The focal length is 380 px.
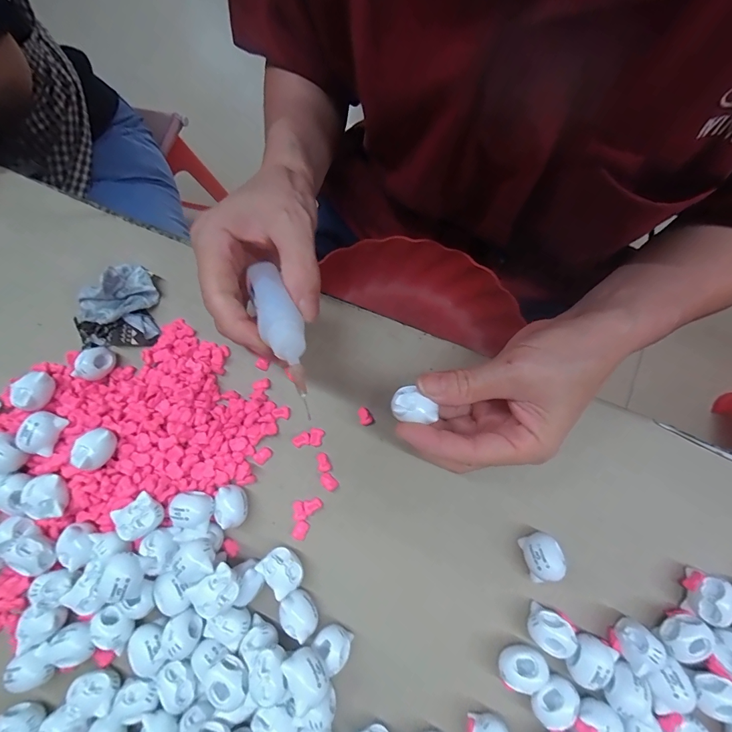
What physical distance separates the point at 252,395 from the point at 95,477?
105 mm

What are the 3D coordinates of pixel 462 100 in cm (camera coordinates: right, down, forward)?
(5.3, -14.7, 20.9)

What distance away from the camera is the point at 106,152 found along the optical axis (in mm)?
515

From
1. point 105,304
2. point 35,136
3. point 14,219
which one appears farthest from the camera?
point 35,136

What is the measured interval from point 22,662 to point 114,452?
124mm

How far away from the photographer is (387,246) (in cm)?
39.1

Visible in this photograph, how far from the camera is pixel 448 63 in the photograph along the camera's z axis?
196 millimetres

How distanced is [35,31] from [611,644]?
2.703 ft

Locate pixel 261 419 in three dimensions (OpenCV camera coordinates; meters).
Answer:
(-0.072, 0.037, 0.259)

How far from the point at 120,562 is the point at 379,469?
0.158 m

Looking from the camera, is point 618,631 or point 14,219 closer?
point 618,631

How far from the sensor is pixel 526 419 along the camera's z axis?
20.5 cm

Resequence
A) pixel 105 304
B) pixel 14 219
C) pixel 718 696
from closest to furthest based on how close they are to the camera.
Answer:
pixel 718 696
pixel 105 304
pixel 14 219

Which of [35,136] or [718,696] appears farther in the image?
[35,136]

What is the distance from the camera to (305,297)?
206mm

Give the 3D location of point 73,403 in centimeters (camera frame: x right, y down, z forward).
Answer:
(-19.6, 2.5, 25.3)

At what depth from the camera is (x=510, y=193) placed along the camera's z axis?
0.252 metres

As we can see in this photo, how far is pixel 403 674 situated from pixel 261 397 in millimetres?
195

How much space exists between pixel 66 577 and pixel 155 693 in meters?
0.085

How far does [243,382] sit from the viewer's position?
273 mm

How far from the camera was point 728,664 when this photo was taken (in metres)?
0.204

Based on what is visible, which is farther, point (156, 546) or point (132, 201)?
point (132, 201)

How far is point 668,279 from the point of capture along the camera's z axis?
0.781ft
